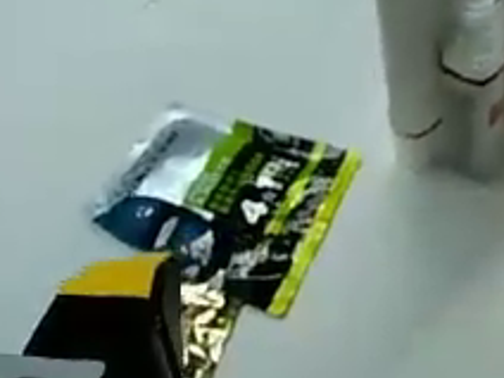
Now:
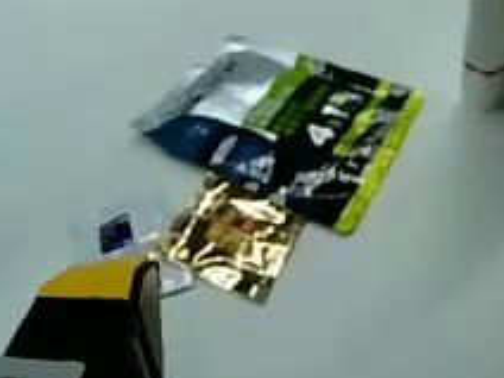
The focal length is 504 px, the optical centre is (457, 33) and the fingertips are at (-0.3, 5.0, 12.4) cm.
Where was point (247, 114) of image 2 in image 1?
[186, 191]
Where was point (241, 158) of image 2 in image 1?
[182, 239]
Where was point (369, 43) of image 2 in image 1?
[308, 101]
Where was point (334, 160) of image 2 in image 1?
[266, 238]
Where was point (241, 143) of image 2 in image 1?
[182, 224]
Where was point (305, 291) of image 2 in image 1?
[244, 376]
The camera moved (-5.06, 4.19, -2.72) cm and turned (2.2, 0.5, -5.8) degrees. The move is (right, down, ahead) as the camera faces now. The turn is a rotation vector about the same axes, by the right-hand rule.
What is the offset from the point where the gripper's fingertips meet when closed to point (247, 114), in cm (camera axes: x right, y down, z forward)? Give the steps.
Same point in image 1: (186, 191)
Lens distortion: too large to triangulate
Estimated depth ~ 29.7 cm
Right of the camera ~ -13.3 cm
Down from the camera ~ 5.1 cm
From the fingertips = (right, down, depth) - fingertips = (-13.3, 5.1, 29.7) - (-0.3, 5.0, 12.4) = (-13.0, 0.1, 17.3) cm
Between the fingers? no
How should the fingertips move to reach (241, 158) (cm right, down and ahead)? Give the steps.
Same point in image 1: (182, 239)
Lens distortion: too large to triangulate
Estimated depth ~ 26.8 cm
Right of the camera ~ -12.6 cm
Down from the camera ~ 7.3 cm
From the fingertips = (right, down, depth) - fingertips = (-12.6, 7.3, 26.8) - (-0.3, 5.0, 12.4) = (-12.3, 2.3, 14.4) cm
Between the fingers? no
